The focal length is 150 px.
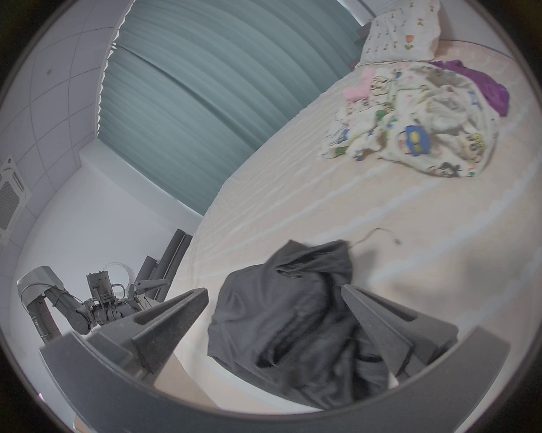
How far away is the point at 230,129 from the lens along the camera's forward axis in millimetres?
1402

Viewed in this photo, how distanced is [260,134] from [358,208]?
151.0cm

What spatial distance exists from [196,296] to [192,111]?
1858 mm

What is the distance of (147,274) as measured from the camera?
1.650 meters

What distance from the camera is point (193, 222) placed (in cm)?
243.7

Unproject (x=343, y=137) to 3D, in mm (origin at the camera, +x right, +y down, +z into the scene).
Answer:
(144, -158, 251)

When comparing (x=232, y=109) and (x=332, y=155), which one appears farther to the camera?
(x=232, y=109)

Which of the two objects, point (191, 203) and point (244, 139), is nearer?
point (244, 139)

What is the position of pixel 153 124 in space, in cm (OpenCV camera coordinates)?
(-149.7, -118.4, 135.3)

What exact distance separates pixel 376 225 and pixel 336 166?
0.174 m

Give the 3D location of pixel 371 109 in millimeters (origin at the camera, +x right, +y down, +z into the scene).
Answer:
(173, -183, 184)

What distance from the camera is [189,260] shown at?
0.781 meters

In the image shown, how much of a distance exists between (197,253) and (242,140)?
4.209ft

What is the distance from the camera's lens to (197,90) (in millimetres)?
1093

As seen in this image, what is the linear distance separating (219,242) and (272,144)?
0.718 metres

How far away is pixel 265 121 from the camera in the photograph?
4.306 ft

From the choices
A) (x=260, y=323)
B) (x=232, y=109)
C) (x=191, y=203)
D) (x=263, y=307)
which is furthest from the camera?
(x=191, y=203)

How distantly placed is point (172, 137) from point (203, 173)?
63.7 cm

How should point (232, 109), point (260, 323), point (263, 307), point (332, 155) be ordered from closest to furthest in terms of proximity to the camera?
point (260, 323)
point (263, 307)
point (332, 155)
point (232, 109)

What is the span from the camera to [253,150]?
1565 mm

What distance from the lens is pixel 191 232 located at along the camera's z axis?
2349mm

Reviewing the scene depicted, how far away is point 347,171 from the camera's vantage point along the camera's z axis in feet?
0.835

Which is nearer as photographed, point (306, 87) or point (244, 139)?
point (306, 87)
